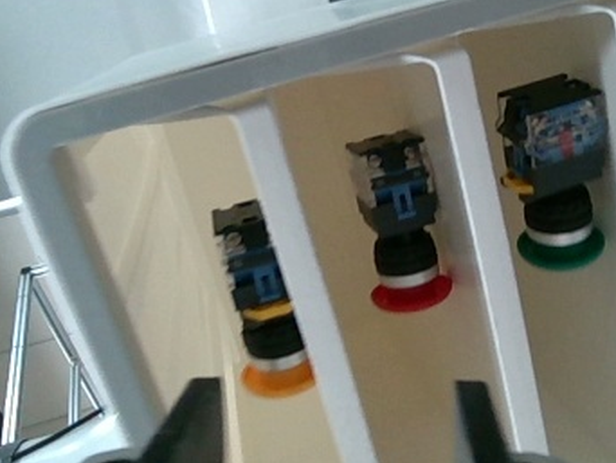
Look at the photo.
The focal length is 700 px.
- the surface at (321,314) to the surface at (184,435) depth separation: 3.4 inches
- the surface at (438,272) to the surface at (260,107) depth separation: 4.3 inches
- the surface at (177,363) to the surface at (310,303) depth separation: 2.3 inches
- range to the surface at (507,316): 10.0 inches
